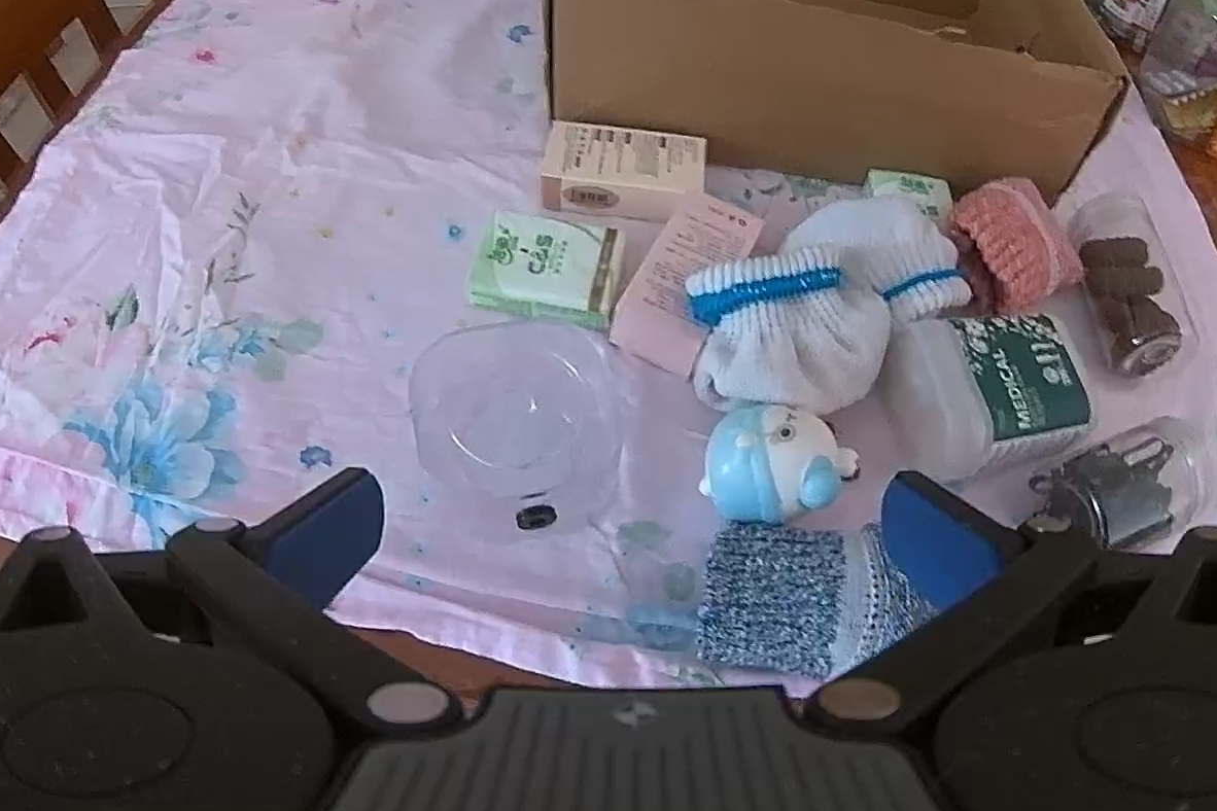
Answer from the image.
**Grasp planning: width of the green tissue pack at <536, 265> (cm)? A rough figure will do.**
6 centimeters

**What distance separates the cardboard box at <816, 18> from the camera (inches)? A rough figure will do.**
13 inches

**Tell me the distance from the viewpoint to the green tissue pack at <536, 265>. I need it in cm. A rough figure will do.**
33 centimeters

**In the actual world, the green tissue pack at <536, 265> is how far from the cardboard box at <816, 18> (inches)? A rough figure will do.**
7 inches

